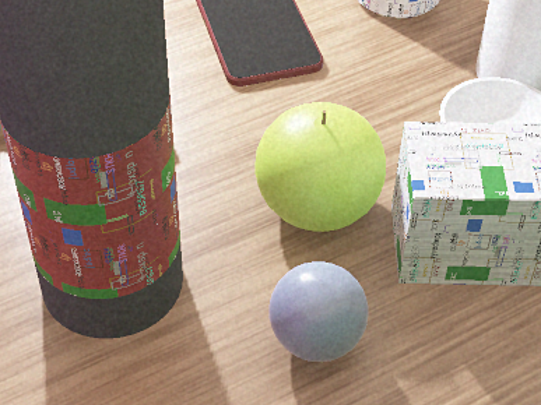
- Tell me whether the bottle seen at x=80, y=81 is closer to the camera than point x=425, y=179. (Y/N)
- Y
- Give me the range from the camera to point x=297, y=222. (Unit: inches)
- 25.4 inches
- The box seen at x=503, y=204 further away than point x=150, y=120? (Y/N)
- Y
